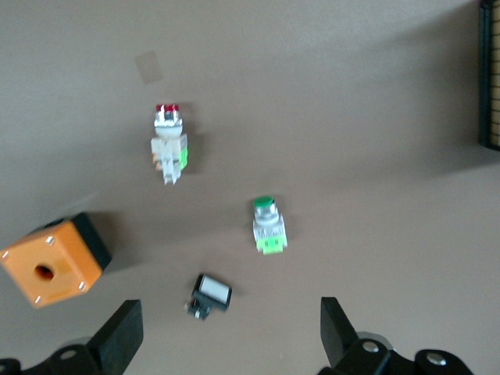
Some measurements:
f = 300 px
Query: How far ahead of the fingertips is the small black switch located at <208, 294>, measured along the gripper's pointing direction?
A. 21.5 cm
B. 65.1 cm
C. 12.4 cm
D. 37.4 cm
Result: A.
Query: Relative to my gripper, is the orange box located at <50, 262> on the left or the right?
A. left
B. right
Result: A.
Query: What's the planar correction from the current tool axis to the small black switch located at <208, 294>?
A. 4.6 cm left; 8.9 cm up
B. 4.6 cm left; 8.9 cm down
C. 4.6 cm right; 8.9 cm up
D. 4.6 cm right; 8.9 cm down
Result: B.
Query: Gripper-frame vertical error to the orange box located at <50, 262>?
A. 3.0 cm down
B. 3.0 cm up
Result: A.
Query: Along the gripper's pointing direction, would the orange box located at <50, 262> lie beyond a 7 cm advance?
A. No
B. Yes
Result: B.
